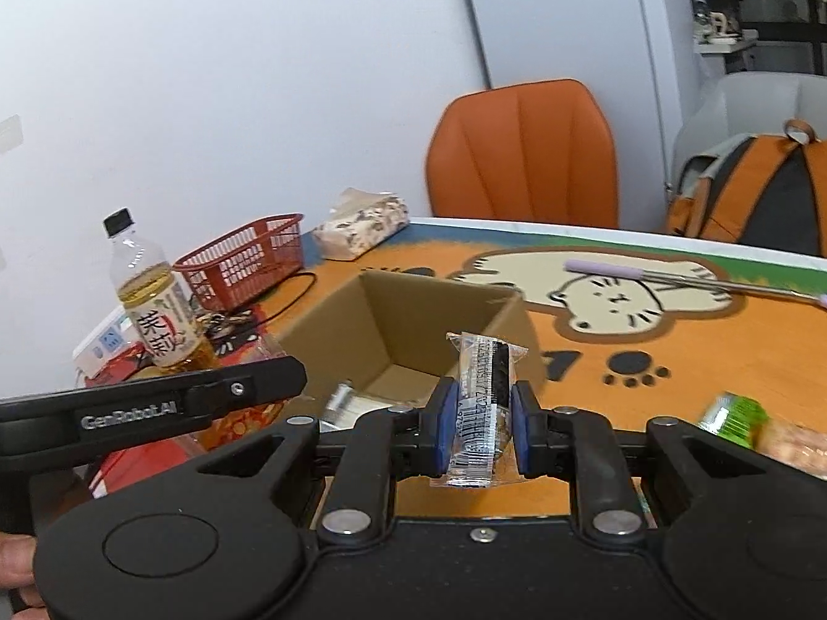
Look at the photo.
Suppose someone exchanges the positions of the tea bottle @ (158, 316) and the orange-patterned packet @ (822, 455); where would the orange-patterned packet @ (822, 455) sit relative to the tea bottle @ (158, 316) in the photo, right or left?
Left.

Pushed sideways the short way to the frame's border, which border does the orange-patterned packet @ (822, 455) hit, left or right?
Right.

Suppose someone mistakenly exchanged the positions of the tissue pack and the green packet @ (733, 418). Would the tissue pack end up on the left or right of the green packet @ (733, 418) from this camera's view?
Right.

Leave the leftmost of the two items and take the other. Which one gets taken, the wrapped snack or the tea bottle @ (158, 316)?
The wrapped snack.

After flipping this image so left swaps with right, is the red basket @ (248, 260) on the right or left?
Right.

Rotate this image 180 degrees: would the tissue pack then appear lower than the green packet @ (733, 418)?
Yes.

